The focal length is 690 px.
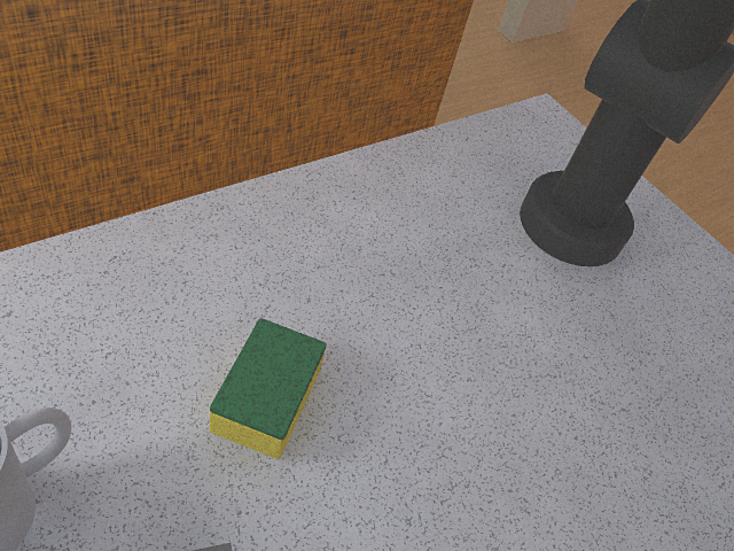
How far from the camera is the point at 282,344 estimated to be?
53.5 cm

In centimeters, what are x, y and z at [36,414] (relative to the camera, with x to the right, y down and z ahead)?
(-20.2, 8.5, 42.2)

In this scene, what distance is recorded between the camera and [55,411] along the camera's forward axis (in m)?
0.433

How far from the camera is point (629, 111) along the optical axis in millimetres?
598

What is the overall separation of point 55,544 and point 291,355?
20.1 centimetres

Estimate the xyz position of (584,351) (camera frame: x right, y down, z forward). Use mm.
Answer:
(200, 70, 637)

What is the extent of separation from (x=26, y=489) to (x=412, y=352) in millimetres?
310

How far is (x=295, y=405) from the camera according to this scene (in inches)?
19.82

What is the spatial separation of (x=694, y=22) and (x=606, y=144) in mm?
137

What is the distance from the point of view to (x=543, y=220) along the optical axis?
69.4 centimetres

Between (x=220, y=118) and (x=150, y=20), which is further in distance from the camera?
(x=220, y=118)

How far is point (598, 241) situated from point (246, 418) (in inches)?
15.53

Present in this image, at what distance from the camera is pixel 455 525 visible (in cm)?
50.8

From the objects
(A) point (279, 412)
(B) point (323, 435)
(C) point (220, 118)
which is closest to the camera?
(A) point (279, 412)

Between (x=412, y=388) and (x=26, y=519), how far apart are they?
0.969ft

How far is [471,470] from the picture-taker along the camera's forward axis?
539 millimetres

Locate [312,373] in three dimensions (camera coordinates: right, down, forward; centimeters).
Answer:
(-4.1, 7.4, 52.4)

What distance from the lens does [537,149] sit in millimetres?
824

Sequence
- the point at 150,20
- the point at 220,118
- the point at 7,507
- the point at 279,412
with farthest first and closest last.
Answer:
the point at 220,118
the point at 150,20
the point at 279,412
the point at 7,507

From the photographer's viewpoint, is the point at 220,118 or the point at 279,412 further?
the point at 220,118

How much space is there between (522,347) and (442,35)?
0.551 metres

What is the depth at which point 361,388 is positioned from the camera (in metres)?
0.568

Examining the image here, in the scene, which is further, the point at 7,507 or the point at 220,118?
the point at 220,118
